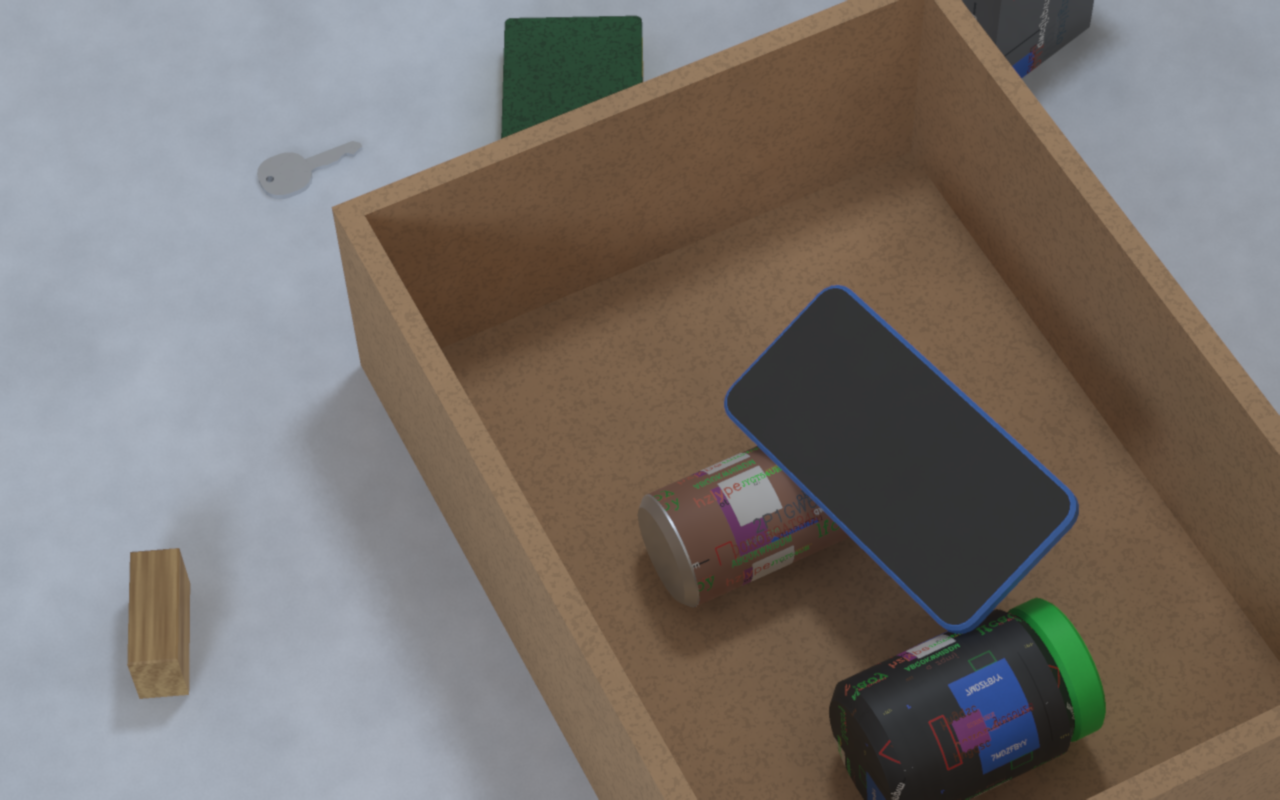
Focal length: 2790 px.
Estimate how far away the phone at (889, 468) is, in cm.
117.8
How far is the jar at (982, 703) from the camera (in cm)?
115.6
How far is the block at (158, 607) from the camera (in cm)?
120.4
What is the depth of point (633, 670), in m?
1.210
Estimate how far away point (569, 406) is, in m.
1.287
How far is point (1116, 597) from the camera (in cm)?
122.4
